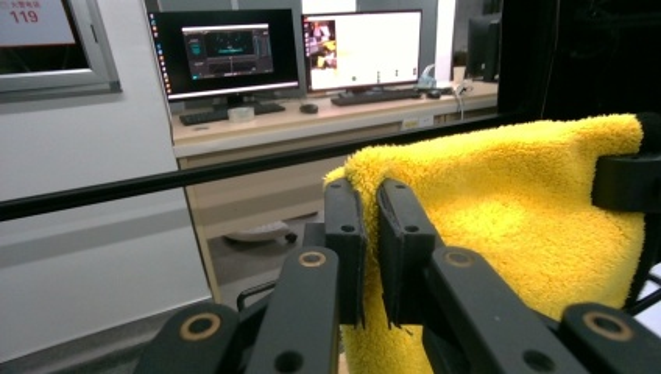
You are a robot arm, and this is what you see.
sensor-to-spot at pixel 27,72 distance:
92.1 centimetres.
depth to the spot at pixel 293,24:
156.5 centimetres.
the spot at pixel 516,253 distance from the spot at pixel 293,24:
165.0 centimetres.
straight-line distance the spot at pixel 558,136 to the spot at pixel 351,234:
11.6 centimetres.
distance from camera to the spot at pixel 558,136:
14.1 centimetres.
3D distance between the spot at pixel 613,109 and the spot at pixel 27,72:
196.0 centimetres.
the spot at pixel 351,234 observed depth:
7.7 centimetres.
